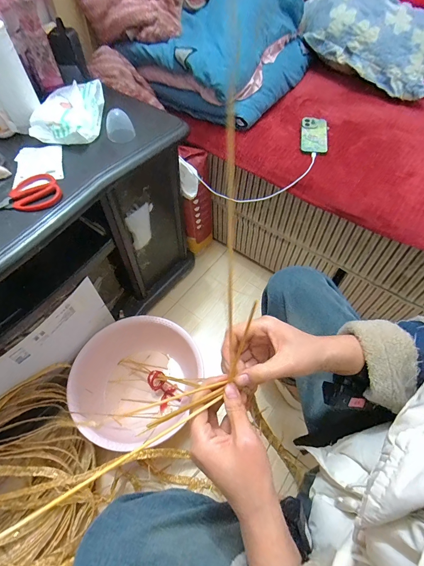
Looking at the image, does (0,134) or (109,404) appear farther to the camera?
(109,404)

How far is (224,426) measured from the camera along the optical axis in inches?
12.85

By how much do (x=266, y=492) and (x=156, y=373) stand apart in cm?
61.9

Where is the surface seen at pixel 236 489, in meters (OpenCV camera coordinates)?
(0.022, 0.193, 0.261)

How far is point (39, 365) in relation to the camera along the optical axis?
693mm

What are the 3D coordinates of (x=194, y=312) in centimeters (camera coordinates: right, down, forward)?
(-6.6, 11.0, 104.8)

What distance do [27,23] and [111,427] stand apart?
3.299 ft

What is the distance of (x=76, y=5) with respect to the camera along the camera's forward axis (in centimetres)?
80.8

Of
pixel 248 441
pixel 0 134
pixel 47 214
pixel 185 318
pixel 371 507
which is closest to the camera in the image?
pixel 371 507

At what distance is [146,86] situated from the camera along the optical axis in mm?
857

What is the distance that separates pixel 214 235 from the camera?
1166mm

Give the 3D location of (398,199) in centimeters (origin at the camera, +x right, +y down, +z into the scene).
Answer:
(47.9, -21.3, 75.2)

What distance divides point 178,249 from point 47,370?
1.776 feet

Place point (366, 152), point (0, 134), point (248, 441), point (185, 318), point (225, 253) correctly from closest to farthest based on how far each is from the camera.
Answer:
point (248, 441) < point (0, 134) < point (366, 152) < point (185, 318) < point (225, 253)

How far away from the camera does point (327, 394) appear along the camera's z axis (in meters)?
0.377

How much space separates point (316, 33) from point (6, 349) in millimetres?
1374

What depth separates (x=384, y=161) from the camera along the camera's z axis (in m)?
0.817

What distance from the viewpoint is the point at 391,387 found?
33.9 centimetres

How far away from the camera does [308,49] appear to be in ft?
3.477

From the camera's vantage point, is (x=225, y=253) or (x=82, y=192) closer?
(x=82, y=192)

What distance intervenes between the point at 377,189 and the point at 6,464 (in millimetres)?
1118

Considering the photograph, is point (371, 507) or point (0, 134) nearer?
point (371, 507)

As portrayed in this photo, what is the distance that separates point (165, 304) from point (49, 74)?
70.1 centimetres
